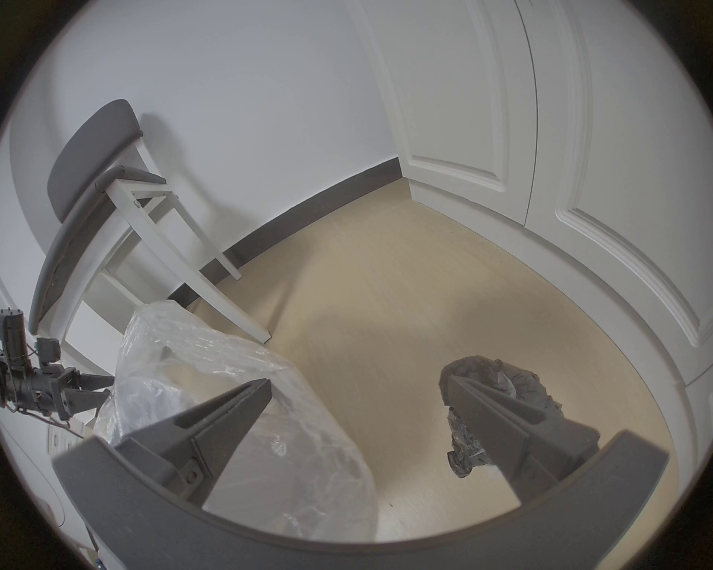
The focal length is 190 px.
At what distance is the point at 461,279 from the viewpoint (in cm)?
35.0

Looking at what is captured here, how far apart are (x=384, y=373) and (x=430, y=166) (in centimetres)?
47.1

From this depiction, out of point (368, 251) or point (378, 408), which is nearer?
point (378, 408)

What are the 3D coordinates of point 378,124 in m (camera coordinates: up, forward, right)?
(0.616, 0.594, 0.084)

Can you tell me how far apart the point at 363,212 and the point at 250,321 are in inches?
20.01

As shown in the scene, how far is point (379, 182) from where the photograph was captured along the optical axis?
74.1 centimetres

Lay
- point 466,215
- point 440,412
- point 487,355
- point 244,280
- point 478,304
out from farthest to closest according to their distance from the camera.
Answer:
point 244,280 > point 466,215 > point 478,304 > point 487,355 > point 440,412

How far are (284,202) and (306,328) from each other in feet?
1.67

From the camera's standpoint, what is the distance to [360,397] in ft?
0.90

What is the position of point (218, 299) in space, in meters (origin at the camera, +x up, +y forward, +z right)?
(-0.023, 0.306, -0.254)

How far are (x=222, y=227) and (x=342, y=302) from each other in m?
0.56

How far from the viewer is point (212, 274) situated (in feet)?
2.22

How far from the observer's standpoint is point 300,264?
572mm

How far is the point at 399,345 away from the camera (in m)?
0.31

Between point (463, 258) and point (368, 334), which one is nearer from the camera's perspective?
point (368, 334)

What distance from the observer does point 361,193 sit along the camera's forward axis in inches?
29.35

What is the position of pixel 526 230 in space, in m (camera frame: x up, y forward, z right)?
(0.102, 0.268, 0.308)

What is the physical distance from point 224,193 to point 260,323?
0.47 m

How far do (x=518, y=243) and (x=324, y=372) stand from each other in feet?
1.46

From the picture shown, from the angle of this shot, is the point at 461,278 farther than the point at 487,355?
Yes

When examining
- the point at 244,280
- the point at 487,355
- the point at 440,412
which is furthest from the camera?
the point at 244,280

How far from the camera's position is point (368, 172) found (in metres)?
0.70

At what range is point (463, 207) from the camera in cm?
40.3
